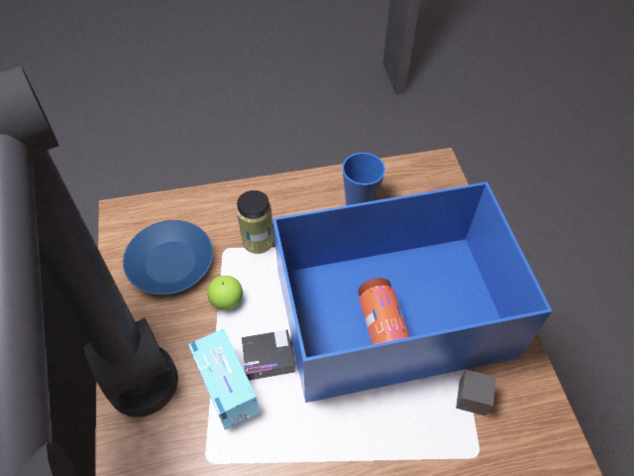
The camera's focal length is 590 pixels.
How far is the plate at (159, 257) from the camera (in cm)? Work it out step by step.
True size ≈ 16.8 cm
Edge pixels: (123, 257), (212, 257)
Size in pixels = 212 − 123 = 89 px
Depth = focal length × true size ÷ size in pixels = 590 × 16.8 ÷ 89 = 111.4 cm
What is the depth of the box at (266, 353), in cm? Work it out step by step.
True size ≈ 7.4 cm
Edge pixels: (263, 333), (271, 376)
Size in pixels = √((271 − 263)² + (376 − 333)²) = 44 px
Depth = focal length × true size ÷ size in pixels = 590 × 7.4 ÷ 44 = 99.2 cm
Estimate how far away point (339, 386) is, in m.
0.94
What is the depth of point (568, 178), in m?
2.06
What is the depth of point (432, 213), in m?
1.06
